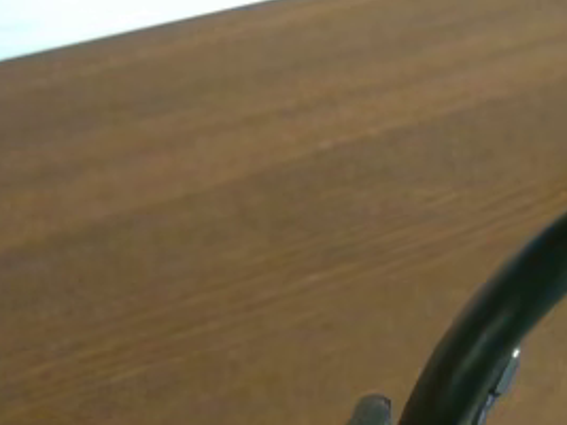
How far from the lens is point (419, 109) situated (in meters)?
0.476

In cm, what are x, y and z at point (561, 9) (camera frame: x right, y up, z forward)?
(22.5, 16.5, 52.5)

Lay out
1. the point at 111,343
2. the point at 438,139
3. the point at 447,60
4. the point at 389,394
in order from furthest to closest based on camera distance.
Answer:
the point at 447,60 → the point at 438,139 → the point at 111,343 → the point at 389,394

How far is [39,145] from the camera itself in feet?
1.553

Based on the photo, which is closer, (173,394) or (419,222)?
(173,394)

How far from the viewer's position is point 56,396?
386 mm

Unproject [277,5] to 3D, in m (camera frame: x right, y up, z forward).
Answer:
(-0.003, 0.159, 0.535)

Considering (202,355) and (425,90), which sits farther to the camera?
(425,90)

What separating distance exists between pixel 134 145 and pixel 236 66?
9.2 cm

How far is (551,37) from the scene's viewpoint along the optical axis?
0.509 metres

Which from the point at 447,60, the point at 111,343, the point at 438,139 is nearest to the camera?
the point at 111,343

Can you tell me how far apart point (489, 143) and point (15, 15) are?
0.324 m

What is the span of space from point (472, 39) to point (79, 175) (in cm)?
29.3

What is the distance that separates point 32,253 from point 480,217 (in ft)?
0.876

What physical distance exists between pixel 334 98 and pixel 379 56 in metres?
0.053

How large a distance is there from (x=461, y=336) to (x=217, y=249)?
0.359 meters

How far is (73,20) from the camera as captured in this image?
0.502 m

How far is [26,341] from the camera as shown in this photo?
0.403 metres

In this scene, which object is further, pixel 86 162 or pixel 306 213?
pixel 86 162

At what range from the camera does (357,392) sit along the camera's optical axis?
37.4cm

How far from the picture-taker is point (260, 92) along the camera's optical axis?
0.490m

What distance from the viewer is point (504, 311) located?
0.068m

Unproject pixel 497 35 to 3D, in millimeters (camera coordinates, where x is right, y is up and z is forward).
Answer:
(166, 138, 512)
